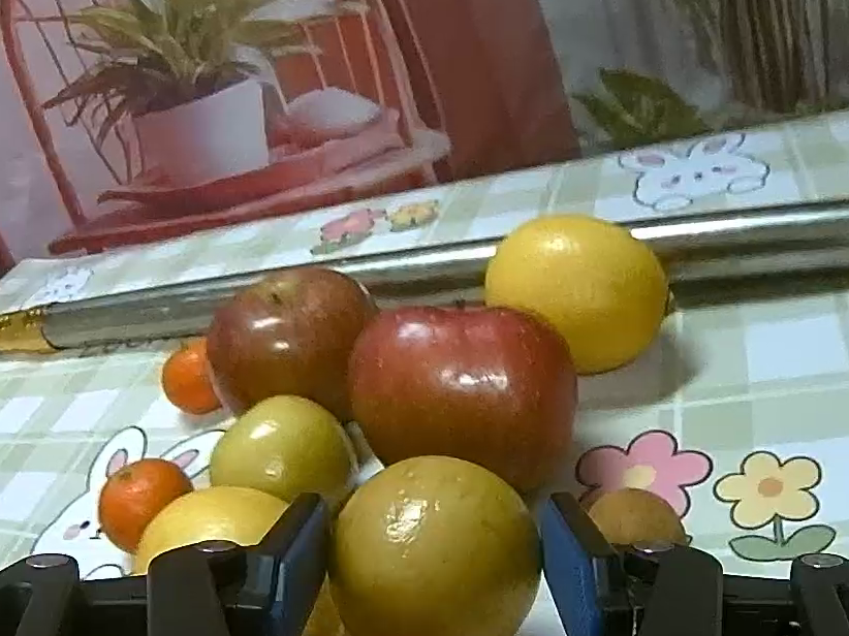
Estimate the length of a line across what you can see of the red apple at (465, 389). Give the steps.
True span ~ 6.9 cm
Edges: (348, 364), (575, 413)
Apparent span = sqrt((575 - 348)**2 + (413 - 364)**2) = 232 px
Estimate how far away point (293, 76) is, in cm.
65.3
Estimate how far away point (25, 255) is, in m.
0.820
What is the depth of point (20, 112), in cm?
71.0
